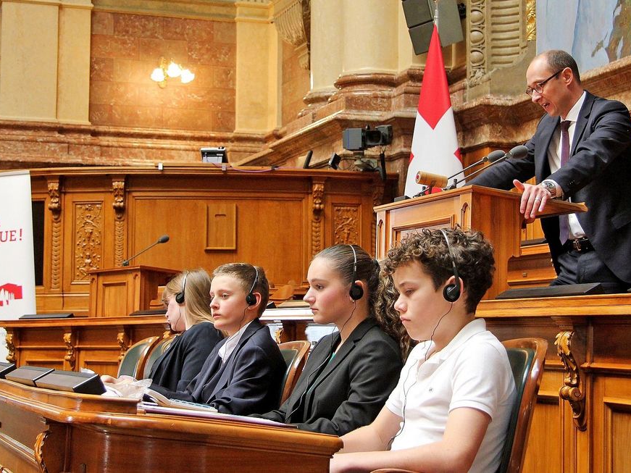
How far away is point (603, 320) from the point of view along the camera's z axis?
2735mm

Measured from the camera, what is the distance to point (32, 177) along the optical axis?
30.4 feet

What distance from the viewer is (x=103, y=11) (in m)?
12.8

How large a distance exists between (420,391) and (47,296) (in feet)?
25.3

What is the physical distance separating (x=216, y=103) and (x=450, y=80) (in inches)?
203

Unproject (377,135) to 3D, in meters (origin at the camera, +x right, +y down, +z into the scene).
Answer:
(0.56, -0.91, 8.40)

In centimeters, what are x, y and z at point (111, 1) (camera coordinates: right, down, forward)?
(-282, -326, 1285)

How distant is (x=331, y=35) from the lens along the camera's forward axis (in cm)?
1009

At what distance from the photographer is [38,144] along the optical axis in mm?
11847

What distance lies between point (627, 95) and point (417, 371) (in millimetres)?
4749

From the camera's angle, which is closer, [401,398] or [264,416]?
[401,398]

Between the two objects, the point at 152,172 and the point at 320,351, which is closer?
the point at 320,351

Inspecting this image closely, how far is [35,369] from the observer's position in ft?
7.94

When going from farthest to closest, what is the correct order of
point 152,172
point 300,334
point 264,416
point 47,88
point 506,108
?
point 47,88, point 152,172, point 506,108, point 300,334, point 264,416

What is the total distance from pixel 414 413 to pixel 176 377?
2.25 metres

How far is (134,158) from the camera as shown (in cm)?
1244

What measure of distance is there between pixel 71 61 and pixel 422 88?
20.2 feet

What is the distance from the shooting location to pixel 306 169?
881 cm

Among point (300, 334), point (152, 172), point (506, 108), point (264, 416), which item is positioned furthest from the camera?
point (152, 172)

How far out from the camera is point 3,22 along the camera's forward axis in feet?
40.0

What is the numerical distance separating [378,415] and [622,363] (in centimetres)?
75

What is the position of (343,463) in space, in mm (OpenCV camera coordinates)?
(64, 523, 2143)

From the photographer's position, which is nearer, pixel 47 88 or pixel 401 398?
pixel 401 398
